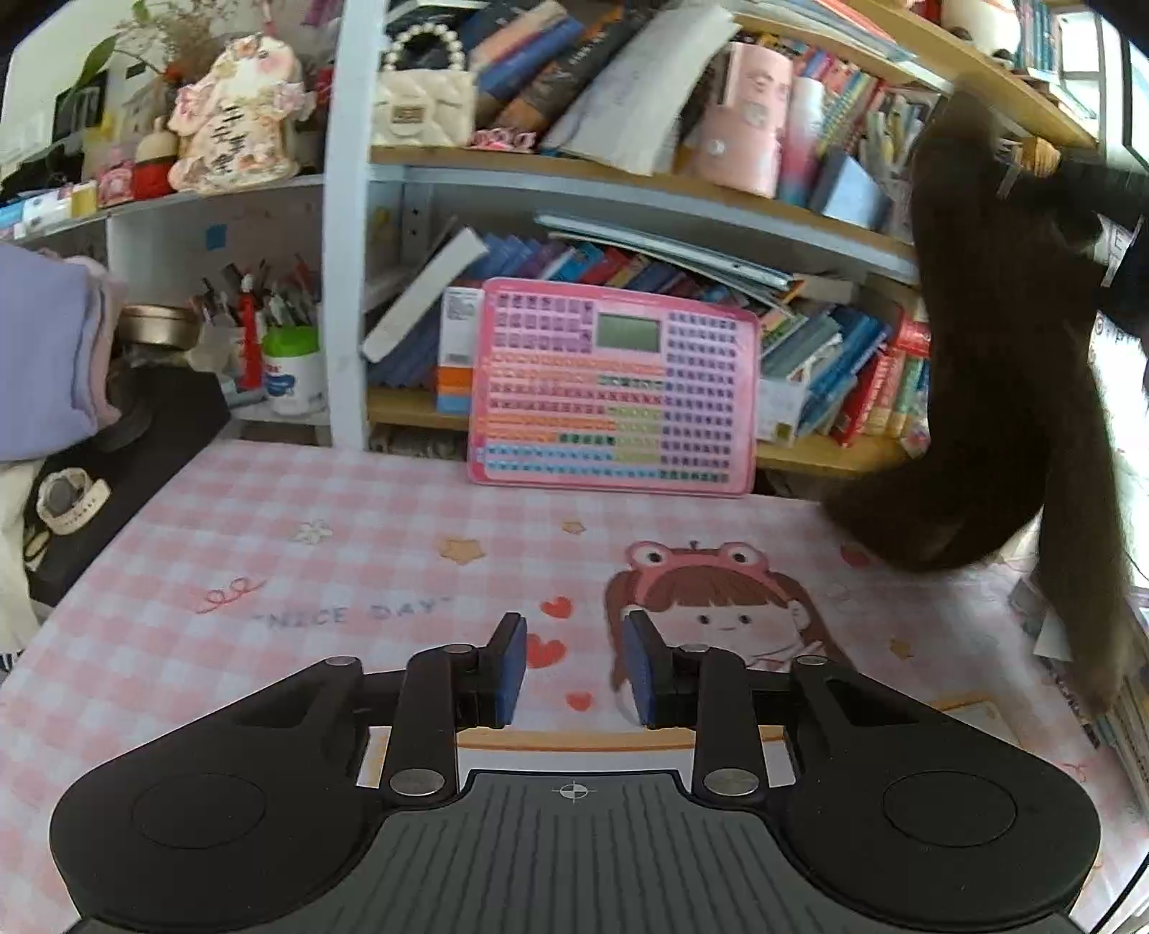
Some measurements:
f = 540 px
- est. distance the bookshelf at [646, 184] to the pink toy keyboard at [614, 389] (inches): 8.5
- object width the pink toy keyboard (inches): 8.5
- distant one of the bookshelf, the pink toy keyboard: pink toy keyboard
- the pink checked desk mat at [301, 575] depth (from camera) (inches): 15.5
